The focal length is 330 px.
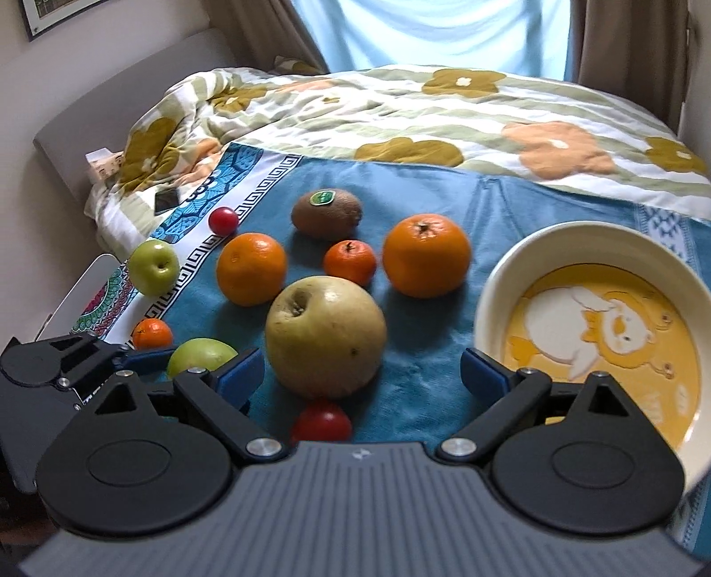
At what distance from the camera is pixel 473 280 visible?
23.3cm

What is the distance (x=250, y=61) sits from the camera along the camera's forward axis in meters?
1.506

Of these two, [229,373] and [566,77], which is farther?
[566,77]

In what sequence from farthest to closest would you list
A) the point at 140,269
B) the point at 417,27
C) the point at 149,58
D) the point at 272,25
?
1. the point at 272,25
2. the point at 417,27
3. the point at 149,58
4. the point at 140,269

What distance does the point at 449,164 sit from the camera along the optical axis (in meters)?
0.672

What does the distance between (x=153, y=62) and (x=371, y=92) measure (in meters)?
1.010

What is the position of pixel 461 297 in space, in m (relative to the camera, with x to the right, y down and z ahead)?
(0.071, 0.016, 0.225)

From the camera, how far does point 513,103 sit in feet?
2.671

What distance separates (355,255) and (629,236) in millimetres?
217

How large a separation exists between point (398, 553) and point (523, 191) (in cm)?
32.1

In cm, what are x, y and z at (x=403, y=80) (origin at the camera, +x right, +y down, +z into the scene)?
(16.0, -70.8, 105.5)

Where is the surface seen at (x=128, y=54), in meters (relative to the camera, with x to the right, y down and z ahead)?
(-1.023, -0.976, 0.944)

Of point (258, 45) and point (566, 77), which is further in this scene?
point (258, 45)

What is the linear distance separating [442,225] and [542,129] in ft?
2.380

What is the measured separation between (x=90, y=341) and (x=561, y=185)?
767mm

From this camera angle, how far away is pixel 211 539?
0.106ft

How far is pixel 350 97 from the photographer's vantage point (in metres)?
1.006

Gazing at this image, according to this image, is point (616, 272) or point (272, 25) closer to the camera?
point (616, 272)

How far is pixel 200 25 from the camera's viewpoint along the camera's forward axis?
123.8 cm

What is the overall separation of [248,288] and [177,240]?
0.177 meters

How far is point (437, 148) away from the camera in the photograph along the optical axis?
27.74 inches

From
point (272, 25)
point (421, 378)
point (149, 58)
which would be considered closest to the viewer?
point (421, 378)

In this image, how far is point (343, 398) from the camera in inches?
7.66
